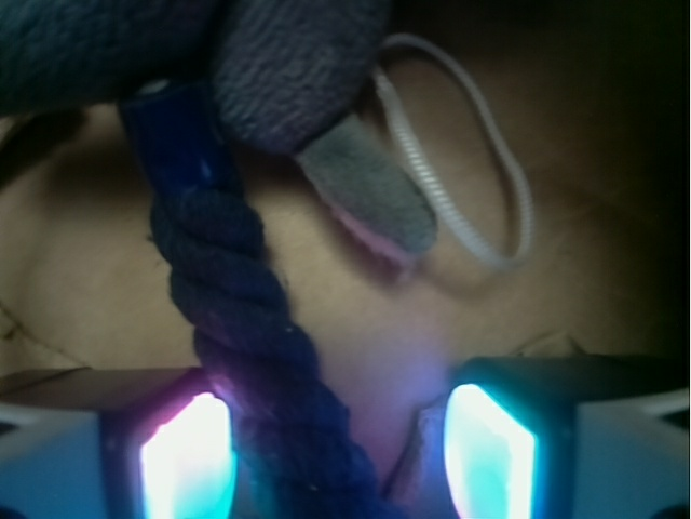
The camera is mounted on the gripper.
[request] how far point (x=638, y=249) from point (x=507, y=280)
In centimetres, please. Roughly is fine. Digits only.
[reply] 3
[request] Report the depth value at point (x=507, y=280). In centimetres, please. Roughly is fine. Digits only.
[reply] 7
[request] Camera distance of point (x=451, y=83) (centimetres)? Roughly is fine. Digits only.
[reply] 7
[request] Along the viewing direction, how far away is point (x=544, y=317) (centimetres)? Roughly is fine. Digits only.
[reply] 7
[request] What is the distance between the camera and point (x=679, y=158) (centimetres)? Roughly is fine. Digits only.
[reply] 7
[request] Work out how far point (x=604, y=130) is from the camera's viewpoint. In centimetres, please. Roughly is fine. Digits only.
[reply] 7
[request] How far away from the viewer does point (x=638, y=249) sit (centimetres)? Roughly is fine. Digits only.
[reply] 7
